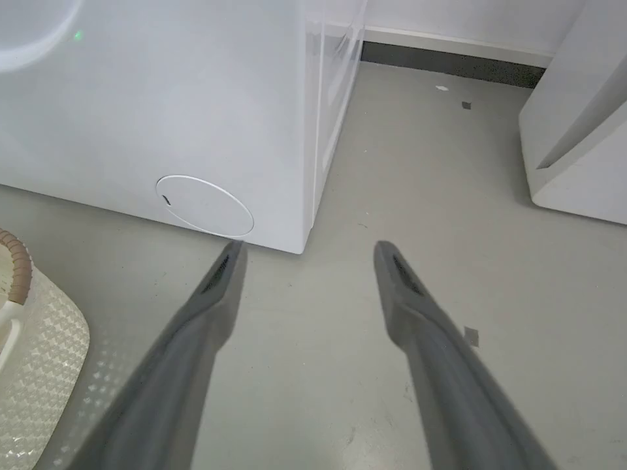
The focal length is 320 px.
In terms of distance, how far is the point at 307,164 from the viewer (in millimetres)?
282

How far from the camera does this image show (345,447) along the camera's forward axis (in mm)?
314

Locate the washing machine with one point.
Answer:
(115, 117)

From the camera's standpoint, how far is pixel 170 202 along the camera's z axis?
0.36 m

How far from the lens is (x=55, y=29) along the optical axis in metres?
0.21

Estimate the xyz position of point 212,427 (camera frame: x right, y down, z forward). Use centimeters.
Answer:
(-10.1, 19.3, 31.7)

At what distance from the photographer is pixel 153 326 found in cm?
37.0

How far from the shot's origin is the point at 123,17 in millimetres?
187

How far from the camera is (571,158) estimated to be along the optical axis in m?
0.40

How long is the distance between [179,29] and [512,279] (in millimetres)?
455

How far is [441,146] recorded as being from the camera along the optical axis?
565 millimetres

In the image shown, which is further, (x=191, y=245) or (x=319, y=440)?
(x=191, y=245)

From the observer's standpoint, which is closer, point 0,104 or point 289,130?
point 289,130

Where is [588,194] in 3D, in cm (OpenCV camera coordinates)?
(37.0, -5.4, 43.1)

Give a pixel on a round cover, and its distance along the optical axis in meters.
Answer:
[204,205], 0.350 meters

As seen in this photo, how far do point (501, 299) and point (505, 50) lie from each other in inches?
19.77

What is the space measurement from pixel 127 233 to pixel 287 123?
32.9cm

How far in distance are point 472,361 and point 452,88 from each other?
0.73 metres

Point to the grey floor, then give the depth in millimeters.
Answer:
[475, 274], 428 millimeters

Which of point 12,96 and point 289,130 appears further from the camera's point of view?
point 12,96
